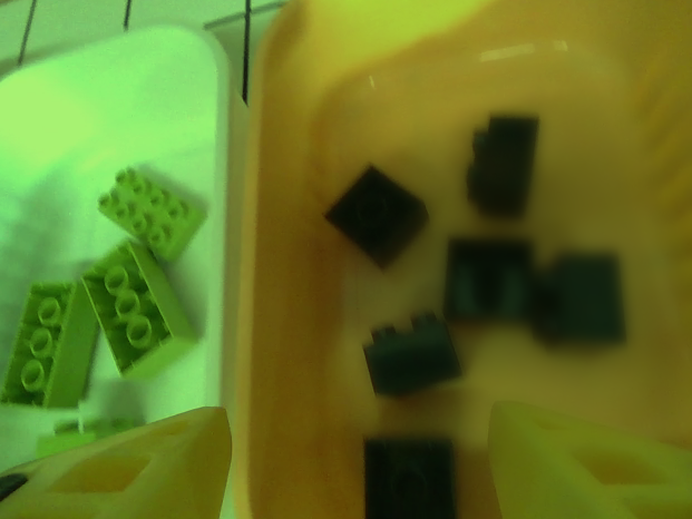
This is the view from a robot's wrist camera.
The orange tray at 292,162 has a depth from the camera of 19 centimetres.
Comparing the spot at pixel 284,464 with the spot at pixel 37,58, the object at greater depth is the spot at pixel 37,58.
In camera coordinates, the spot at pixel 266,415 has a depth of 14 centimetres.
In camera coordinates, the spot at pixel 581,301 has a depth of 14 centimetres.
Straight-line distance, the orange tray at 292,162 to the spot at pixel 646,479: 16 centimetres.
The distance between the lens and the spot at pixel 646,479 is 6 centimetres.
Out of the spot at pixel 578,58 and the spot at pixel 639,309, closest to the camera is the spot at pixel 639,309.
